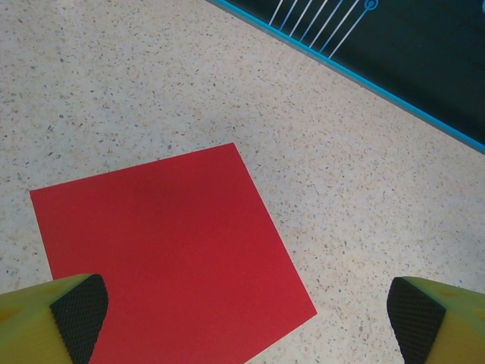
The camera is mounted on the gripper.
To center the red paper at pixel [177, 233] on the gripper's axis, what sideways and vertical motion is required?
Shift 6.1 cm left and 8.5 cm down.
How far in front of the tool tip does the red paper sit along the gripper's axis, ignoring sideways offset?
Looks like 14.2 cm.
